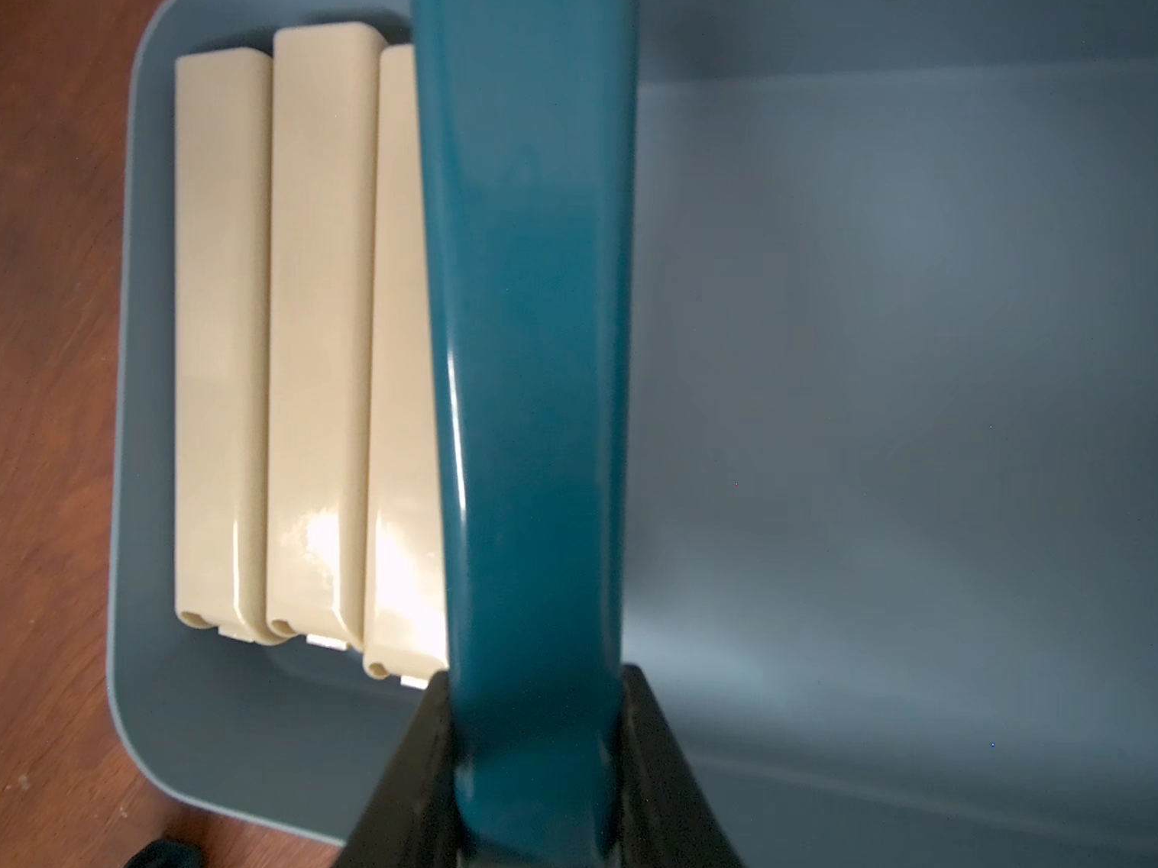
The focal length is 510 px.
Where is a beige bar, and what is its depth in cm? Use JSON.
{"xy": [224, 82], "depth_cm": 12.2}
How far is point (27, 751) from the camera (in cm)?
19.0
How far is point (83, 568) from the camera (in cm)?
18.1
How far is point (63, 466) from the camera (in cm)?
18.2
